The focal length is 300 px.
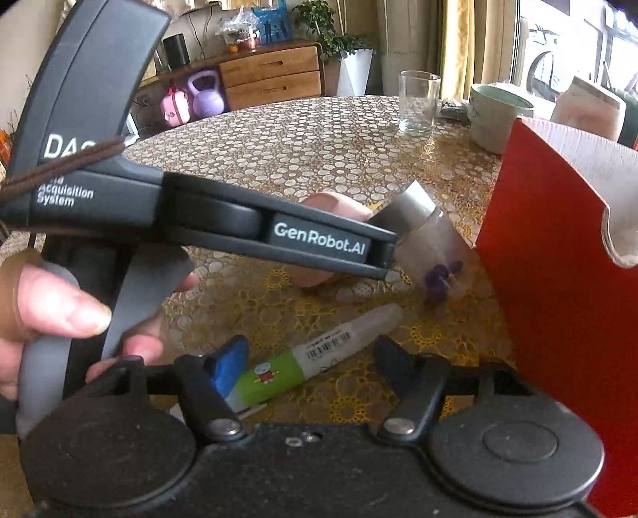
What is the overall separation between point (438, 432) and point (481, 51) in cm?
167.9

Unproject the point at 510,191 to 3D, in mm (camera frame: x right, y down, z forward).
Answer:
(115, -47, 142)

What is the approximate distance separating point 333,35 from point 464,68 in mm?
688

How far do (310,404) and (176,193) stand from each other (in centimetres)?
12.1

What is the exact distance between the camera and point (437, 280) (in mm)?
169

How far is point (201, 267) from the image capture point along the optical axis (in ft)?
0.716

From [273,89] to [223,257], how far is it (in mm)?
1404

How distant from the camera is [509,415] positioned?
2.06 inches

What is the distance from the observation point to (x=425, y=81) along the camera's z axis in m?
0.280

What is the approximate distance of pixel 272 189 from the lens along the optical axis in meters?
0.278

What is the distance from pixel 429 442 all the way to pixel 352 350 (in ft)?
0.339

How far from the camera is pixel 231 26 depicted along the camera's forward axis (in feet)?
3.491

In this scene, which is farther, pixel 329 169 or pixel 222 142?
pixel 222 142

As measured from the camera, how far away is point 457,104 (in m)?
0.362

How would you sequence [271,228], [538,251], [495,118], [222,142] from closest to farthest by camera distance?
[271,228] → [538,251] → [495,118] → [222,142]

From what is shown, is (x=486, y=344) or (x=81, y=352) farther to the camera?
(x=486, y=344)

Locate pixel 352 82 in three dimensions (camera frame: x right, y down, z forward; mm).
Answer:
(209, -1019, 1363)

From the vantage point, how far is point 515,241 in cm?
14.2

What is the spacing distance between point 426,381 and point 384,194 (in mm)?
211

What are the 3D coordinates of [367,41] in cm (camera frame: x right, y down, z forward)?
(29.5, -125.8, 124.9)

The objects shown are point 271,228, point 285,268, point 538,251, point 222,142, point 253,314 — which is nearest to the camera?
point 271,228

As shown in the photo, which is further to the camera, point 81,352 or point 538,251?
point 538,251

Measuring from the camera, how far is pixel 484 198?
0.246m
